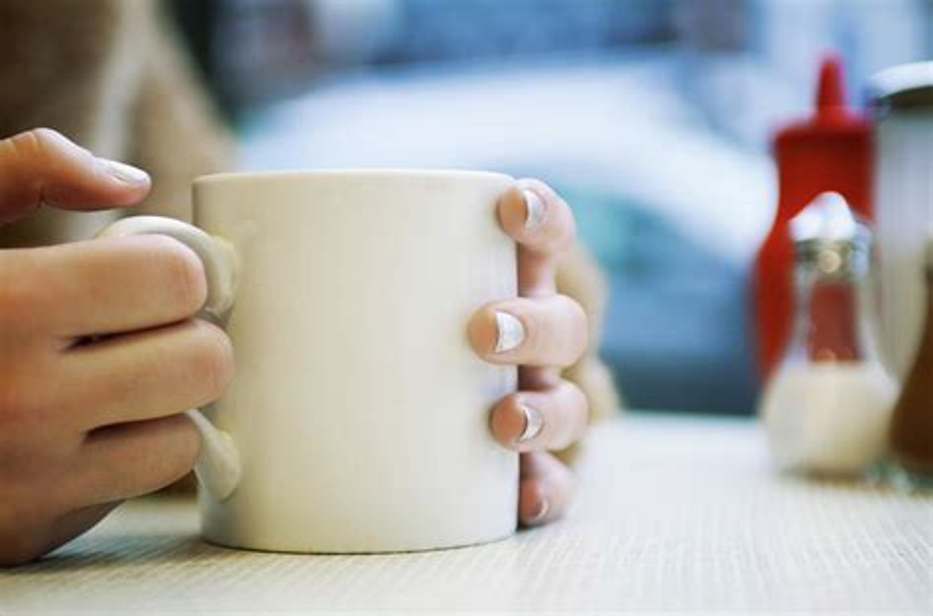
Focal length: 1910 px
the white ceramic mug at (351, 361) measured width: 0.089 meters
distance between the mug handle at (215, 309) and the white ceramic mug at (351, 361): 0.045 meters
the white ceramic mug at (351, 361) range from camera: 0.520 meters
